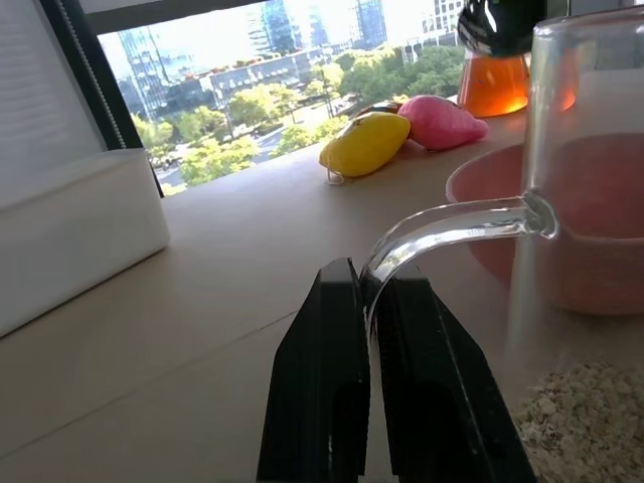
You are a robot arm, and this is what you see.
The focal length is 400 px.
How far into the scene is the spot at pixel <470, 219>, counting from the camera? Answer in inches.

3.2in

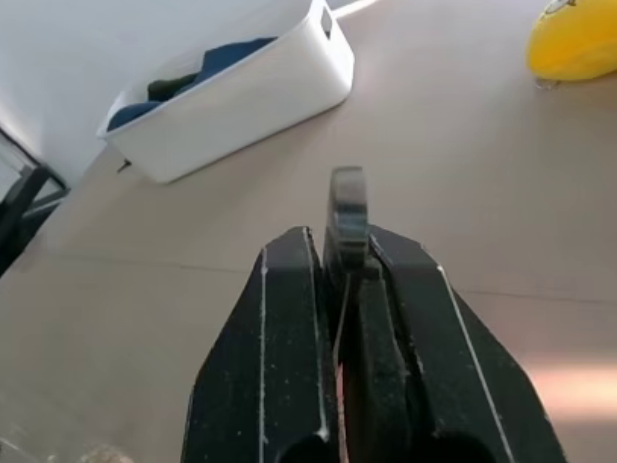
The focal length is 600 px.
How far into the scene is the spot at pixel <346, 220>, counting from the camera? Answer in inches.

2.9in

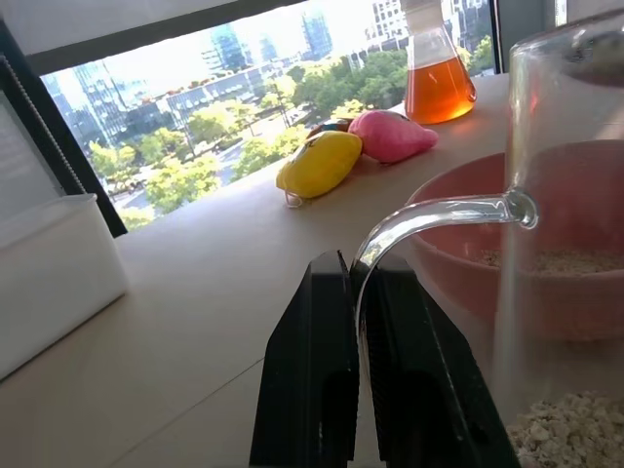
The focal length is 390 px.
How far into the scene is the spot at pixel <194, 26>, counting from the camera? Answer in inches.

30.1in

